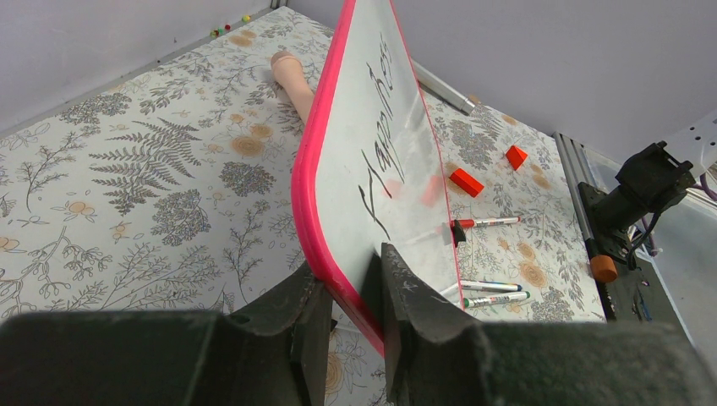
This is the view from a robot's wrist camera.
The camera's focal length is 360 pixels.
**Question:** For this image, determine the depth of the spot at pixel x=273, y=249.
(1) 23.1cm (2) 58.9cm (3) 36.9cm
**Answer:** 3

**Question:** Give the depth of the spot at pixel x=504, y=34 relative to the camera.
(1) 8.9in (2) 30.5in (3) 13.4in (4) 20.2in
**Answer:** 2

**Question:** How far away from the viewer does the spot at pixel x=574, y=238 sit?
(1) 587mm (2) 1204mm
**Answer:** 1

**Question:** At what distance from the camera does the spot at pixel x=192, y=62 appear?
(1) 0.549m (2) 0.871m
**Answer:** 1

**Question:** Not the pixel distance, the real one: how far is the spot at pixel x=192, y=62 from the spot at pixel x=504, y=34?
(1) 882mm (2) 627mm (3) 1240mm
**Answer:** 2

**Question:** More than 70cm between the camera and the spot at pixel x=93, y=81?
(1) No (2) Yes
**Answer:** 1

